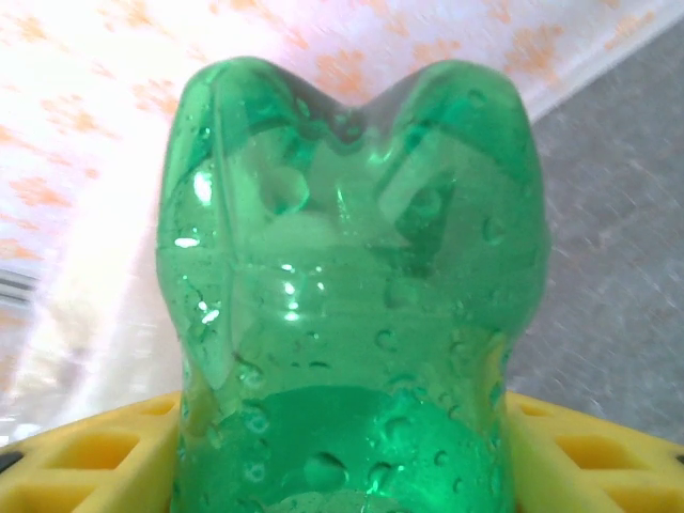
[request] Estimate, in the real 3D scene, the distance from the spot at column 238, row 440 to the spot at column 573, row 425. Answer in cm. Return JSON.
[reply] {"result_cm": 5.7}
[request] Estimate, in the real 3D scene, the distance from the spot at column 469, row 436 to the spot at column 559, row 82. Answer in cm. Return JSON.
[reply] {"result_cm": 45.0}
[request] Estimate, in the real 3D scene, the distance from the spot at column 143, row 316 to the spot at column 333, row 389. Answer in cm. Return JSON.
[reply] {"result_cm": 11.8}
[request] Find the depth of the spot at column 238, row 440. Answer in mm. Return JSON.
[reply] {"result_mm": 63}
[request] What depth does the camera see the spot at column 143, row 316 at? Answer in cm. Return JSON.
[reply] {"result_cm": 15.5}
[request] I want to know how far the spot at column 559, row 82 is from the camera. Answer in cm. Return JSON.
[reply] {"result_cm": 41.8}
